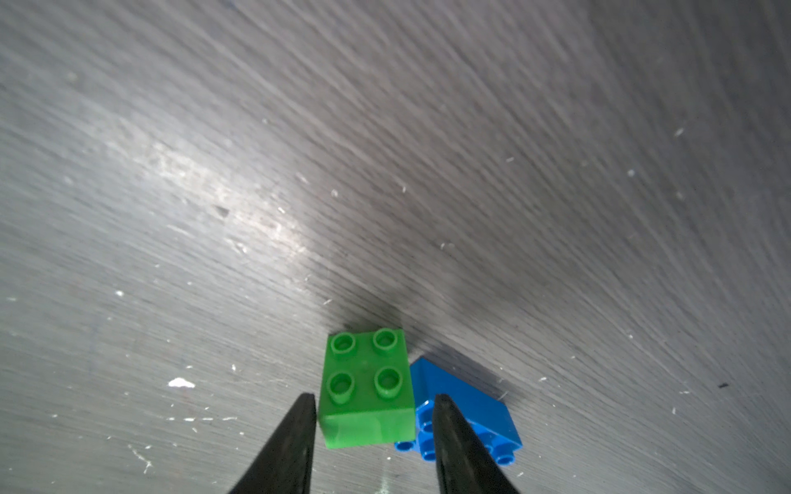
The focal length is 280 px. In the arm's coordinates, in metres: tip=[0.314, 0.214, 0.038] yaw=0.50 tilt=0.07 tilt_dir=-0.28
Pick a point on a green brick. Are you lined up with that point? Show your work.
Green brick: pixel (366, 414)
Where the gripper would land: (385, 406)
Gap right in the image ~ -0.005 m
Gap up in the image ~ 0.005 m, ignoring height (the point only appears below the landing spot because of the viewpoint)
Image right, in the arm's axes = (cos(yaw), sin(yaw)) = (cos(0.50), sin(0.50)) = (0.878, 0.479)
Image up, in the arm's axes = (-sin(yaw), cos(yaw)) = (-0.479, 0.878)
Move = gap right * image right + gap up * image up = -0.005 * (0.878, 0.479) + 0.005 * (-0.479, 0.878) = (-0.007, 0.002) m
Target = tip + move = (0.314, 0.214) + (-0.007, 0.002) = (0.307, 0.216) m
Distance to move = sqrt((-0.007)**2 + 0.002**2) = 0.007 m
Lined up (within 0.02 m)? 0.007 < 0.02, so yes
